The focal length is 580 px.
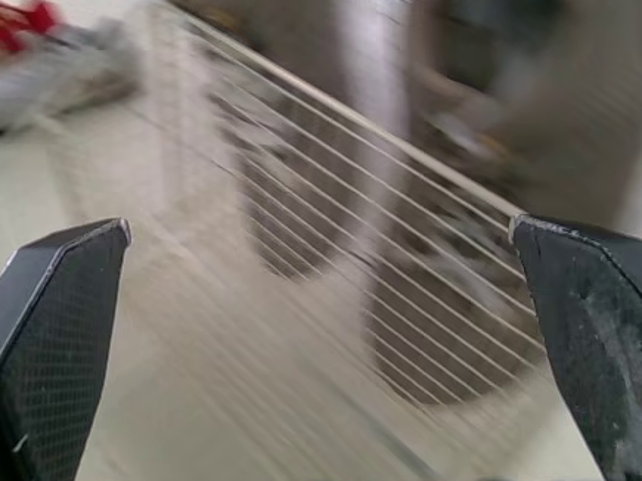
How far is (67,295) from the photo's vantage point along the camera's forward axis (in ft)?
0.244

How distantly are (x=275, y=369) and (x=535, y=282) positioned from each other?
27.1 centimetres

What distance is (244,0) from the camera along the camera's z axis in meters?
0.226

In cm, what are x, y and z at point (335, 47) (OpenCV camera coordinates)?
(0.6, -8.5, 25.1)

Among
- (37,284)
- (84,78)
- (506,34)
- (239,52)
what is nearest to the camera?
(37,284)

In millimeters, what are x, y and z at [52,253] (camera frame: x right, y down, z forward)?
(-36, 2, 74)

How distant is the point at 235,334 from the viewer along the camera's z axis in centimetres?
36.7

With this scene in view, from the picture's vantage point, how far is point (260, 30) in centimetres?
23.5

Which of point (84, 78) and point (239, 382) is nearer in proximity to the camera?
point (239, 382)

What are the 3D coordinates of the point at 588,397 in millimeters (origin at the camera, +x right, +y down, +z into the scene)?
(36, 21, 81)

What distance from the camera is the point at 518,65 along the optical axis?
172 millimetres

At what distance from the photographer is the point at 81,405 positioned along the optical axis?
79 millimetres

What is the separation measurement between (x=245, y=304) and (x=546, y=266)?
30.4cm

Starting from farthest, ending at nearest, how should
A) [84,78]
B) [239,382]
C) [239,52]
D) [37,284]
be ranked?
[84,78] → [239,382] → [239,52] → [37,284]

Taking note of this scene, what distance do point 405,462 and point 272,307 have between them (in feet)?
0.413

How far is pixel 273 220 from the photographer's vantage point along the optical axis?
0.326 meters

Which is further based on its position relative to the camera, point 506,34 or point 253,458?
point 253,458

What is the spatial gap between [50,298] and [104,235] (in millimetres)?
23

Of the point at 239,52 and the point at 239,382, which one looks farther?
the point at 239,382

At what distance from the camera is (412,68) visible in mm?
186

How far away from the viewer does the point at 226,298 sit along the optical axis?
0.386 metres

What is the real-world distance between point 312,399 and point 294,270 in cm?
7.7

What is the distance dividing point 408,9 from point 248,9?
79 mm
